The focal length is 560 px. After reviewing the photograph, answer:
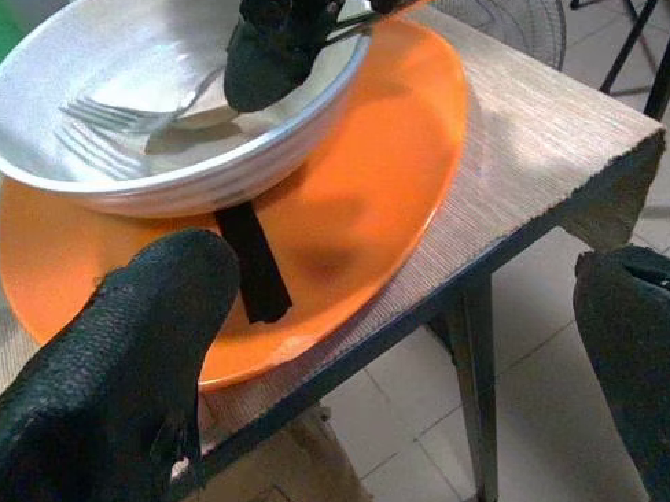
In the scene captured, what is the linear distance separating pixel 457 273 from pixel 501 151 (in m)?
0.063

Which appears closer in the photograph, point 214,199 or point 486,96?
point 214,199

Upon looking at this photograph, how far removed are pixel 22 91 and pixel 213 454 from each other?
164 millimetres

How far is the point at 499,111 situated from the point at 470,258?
80 mm

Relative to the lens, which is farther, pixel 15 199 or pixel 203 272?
pixel 15 199

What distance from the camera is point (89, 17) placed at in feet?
0.817

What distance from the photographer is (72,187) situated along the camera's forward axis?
0.165 meters

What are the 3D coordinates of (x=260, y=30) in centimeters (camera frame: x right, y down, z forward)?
(-2.3, -6.7, 16.6)

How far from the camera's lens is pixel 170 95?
0.265 m

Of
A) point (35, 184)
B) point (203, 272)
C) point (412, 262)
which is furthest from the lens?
point (412, 262)

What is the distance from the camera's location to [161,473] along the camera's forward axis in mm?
72

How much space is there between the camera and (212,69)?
0.871 ft

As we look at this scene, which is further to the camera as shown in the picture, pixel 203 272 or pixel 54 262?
pixel 54 262

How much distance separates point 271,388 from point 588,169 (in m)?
0.146

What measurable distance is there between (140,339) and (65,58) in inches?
8.77

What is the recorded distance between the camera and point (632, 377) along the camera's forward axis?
0.079 metres

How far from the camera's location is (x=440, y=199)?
8.08 inches

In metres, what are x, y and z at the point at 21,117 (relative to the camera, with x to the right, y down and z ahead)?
(-0.125, -0.054, 0.222)

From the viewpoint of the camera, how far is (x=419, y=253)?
20.8 cm

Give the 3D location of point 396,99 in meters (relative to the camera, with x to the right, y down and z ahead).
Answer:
(0.028, -0.068, 0.247)

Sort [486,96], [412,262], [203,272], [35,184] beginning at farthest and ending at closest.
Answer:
[486,96], [412,262], [35,184], [203,272]

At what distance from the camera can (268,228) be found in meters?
0.226

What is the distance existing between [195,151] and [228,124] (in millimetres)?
19
